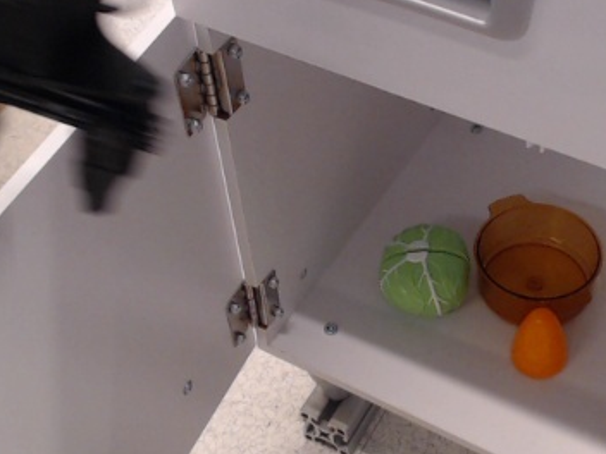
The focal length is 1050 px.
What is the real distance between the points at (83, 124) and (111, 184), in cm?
3.0
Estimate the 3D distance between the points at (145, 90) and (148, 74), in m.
0.008
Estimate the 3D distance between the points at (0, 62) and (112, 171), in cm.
5.5
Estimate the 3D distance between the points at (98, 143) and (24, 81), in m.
0.038
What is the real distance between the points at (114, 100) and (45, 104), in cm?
2.9
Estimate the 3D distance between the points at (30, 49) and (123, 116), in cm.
4.0
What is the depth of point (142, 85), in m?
0.367
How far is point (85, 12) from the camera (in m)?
0.378
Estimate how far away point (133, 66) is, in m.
0.372
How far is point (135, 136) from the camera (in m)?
0.382
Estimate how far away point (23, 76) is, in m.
0.364
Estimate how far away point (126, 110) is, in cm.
37.5
